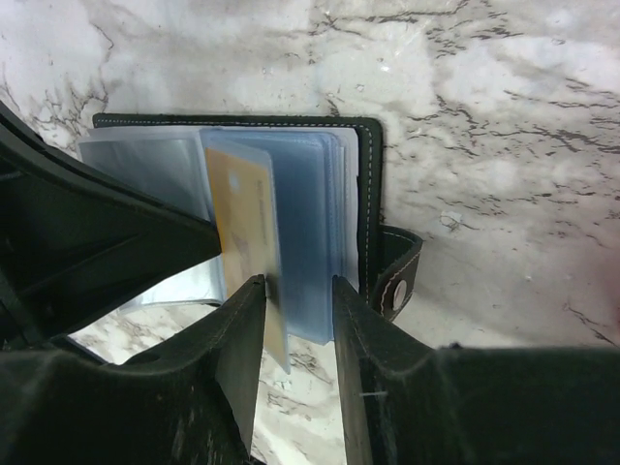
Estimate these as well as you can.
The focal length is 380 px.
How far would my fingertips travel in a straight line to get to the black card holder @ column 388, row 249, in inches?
1.5 in
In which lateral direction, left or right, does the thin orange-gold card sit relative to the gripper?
Left
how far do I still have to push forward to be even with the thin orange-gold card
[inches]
1.2 in
